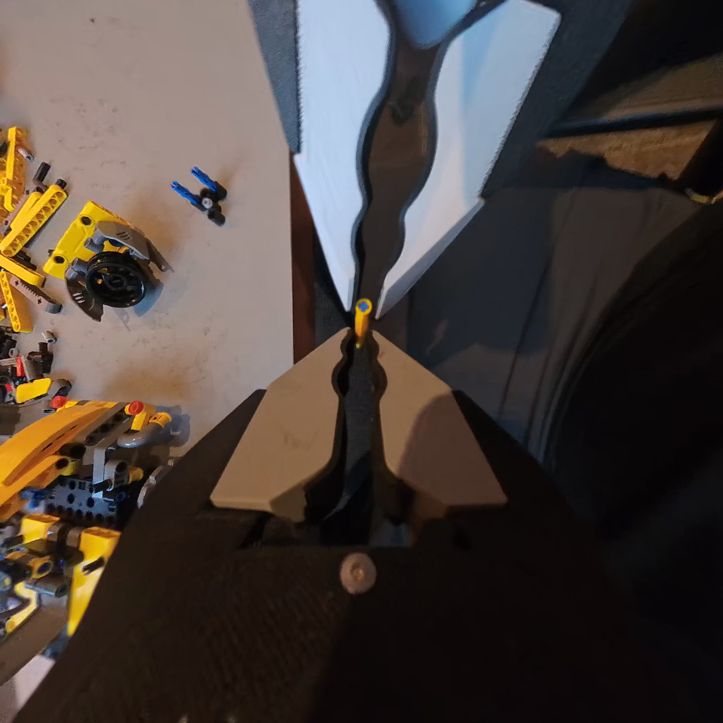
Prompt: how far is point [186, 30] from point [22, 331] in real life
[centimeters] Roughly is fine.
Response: About 26 centimetres.

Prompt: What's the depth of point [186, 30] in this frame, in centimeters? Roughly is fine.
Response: It's roughly 22 centimetres from the lens.

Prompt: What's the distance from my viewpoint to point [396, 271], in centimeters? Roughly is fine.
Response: I'd estimate 12 centimetres.

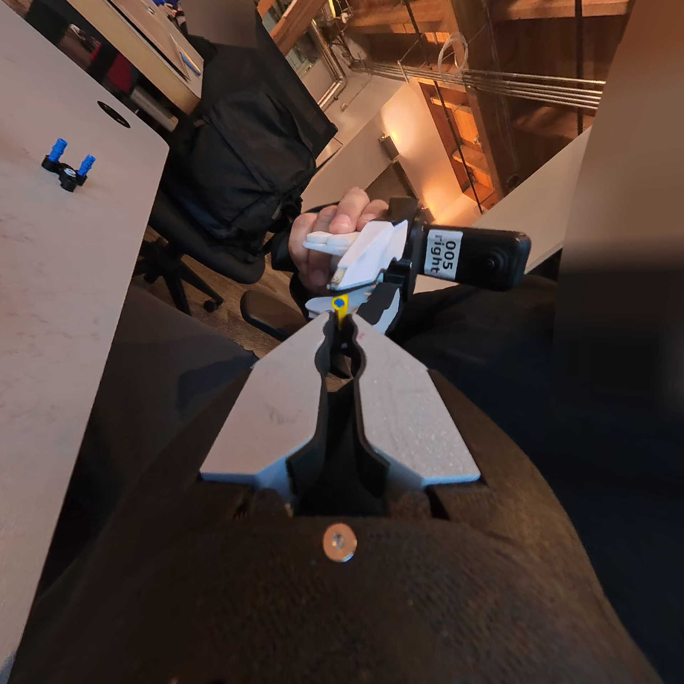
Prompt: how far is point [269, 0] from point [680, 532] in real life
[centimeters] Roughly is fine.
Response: About 719 centimetres.

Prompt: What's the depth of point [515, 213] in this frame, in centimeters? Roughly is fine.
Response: It's roughly 260 centimetres from the lens.

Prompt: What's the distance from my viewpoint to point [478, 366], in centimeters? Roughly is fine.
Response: I'd estimate 27 centimetres.

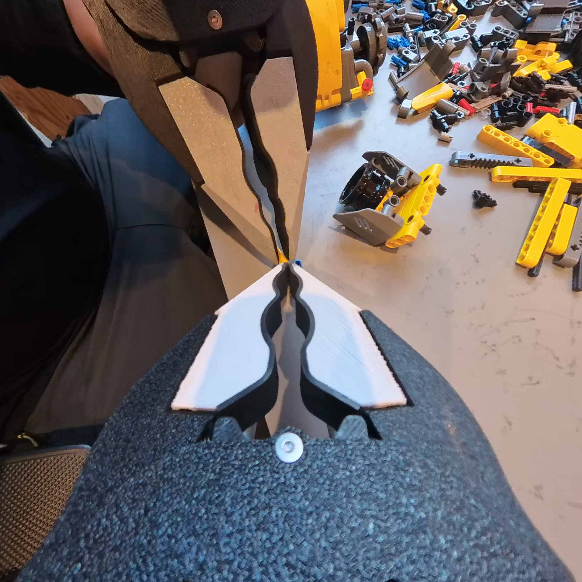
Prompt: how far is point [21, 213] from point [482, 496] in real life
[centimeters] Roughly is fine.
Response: About 37 centimetres.

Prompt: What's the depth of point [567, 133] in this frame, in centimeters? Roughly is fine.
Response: It's roughly 18 centimetres from the lens.

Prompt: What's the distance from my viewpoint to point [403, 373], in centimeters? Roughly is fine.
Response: I'd estimate 7 centimetres.

